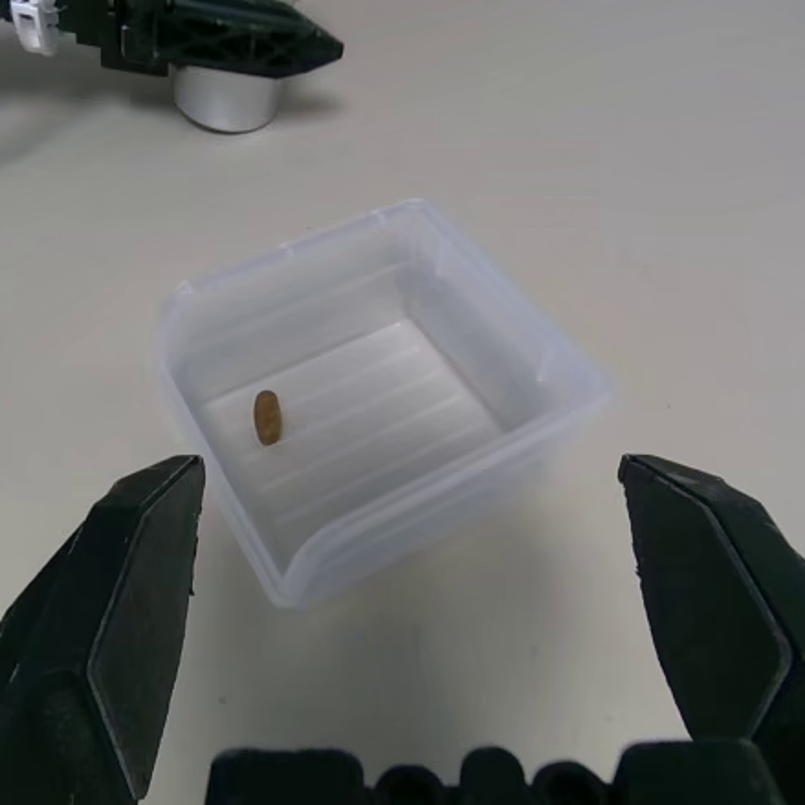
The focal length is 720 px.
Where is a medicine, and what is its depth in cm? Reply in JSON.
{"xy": [268, 415], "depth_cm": 24.3}
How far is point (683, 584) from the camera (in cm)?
10.1
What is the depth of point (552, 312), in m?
0.291
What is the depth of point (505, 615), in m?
0.215
